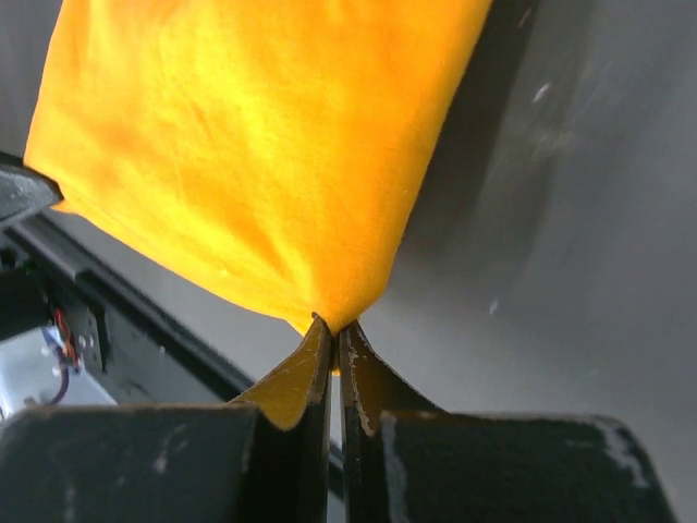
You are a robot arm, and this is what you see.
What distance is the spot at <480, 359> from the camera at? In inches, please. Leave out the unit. 6.4
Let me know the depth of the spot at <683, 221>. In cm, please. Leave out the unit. 11.3
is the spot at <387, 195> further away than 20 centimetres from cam no
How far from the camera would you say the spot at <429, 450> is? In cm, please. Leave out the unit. 3.2
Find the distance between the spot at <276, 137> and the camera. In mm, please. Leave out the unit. 133
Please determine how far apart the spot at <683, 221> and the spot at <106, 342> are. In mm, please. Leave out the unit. 405
